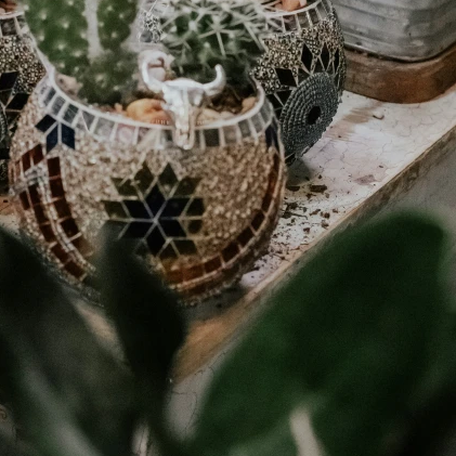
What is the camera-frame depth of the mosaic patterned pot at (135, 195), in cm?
65.6
